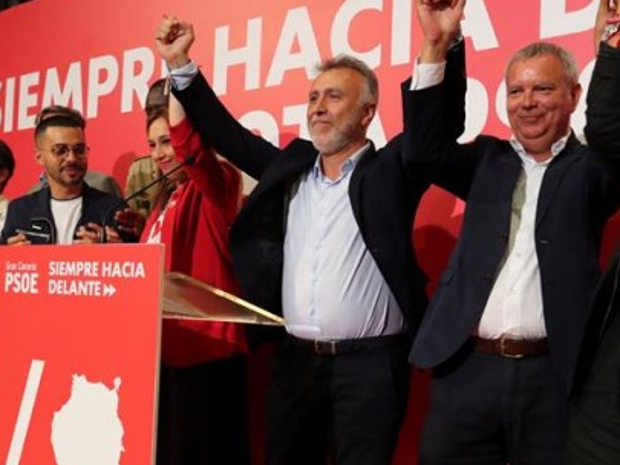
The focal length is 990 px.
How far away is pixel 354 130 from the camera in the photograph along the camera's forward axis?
285 cm

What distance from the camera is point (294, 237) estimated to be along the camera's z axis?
286 cm

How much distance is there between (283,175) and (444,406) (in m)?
0.88

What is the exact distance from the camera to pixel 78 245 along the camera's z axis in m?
2.24

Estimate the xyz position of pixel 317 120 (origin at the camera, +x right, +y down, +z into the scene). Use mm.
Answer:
(22, -325, 2859)

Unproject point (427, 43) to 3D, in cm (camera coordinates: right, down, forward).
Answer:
(29, -46, 242)

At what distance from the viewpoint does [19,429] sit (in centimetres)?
228

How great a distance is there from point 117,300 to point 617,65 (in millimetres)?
1175

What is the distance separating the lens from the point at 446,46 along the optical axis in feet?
7.95

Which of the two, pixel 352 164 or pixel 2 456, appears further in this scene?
pixel 352 164

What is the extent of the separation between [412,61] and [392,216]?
94cm

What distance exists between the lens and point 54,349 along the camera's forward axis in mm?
2259

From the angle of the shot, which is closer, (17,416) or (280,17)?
(17,416)

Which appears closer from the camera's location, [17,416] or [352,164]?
[17,416]

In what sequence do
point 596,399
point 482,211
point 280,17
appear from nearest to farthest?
point 596,399 → point 482,211 → point 280,17

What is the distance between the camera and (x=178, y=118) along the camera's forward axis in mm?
3089

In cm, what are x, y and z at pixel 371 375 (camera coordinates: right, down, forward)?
(16, 38, 266)

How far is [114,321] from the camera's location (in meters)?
2.15

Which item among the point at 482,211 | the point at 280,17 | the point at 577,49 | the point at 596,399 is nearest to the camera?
the point at 596,399

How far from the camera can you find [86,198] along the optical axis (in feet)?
11.0

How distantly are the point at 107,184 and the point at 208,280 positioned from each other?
110cm

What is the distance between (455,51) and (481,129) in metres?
0.86

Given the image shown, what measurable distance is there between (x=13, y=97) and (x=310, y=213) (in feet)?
9.36
